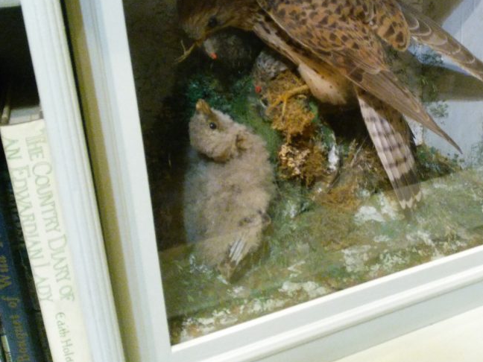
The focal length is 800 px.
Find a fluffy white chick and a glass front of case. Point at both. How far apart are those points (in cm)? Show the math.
Fluffy white chick: pixel (226, 188), depth ≈ 71.3 cm
Glass front of case: pixel (324, 98), depth ≈ 74.9 cm
Offset across the image ≈ 11.9 cm
Depth offset = 74.9 - 71.3 = 3.6 cm
Total distance = sqrt(offset across the image^2 + depth offset^2) = sqrt(11.9^2 + 3.6^2) = 12.4 cm
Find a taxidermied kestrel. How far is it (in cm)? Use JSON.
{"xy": [329, 39], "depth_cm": 73.1}
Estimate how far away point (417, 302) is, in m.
0.765
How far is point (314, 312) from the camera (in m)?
0.720
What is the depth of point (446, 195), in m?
0.801
